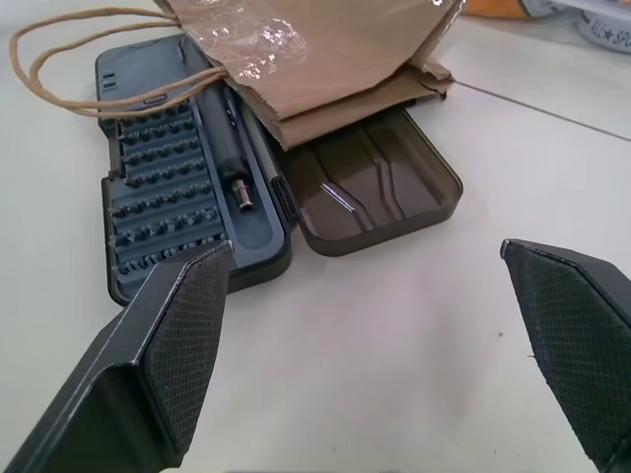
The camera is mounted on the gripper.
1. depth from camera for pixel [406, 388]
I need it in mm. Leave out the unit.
141
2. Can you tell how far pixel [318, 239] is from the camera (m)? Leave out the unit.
0.179
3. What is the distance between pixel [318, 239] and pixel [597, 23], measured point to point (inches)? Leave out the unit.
9.6
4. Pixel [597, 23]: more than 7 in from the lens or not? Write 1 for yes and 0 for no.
1
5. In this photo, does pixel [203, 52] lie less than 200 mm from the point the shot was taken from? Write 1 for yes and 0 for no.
0
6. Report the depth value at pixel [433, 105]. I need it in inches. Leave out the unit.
9.8
